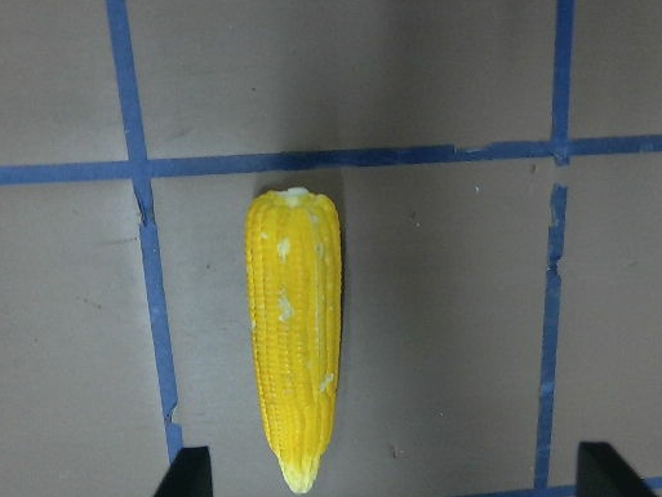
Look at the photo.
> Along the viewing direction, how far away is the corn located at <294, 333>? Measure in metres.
0.319m
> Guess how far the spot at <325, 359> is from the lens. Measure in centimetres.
33.3cm
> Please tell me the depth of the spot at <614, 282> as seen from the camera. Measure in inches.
14.8in
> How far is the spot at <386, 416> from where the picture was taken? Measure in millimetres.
392mm
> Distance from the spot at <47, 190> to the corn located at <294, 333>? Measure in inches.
6.2in
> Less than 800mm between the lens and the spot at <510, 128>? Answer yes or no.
Yes
